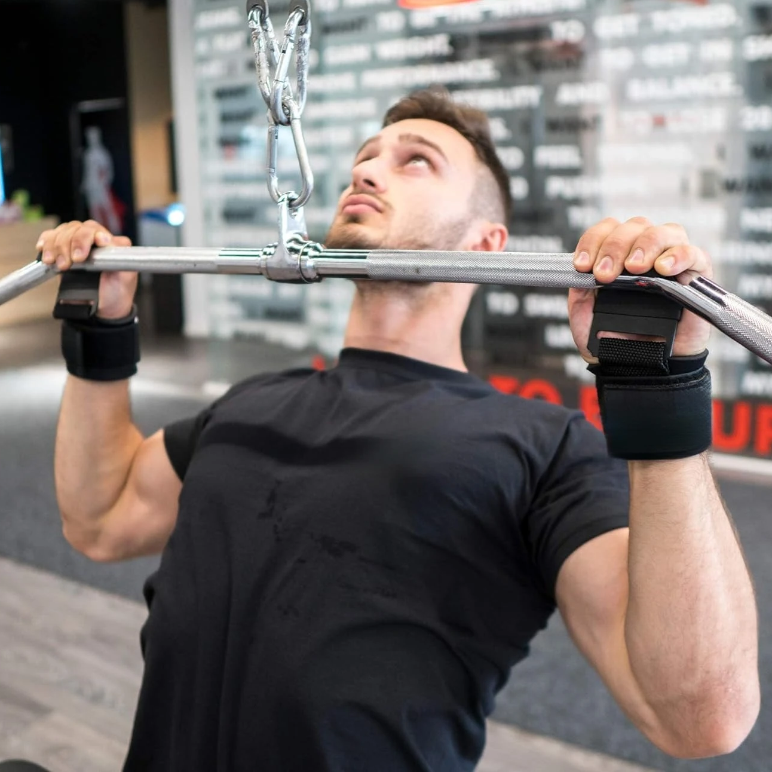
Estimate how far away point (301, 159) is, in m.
0.862
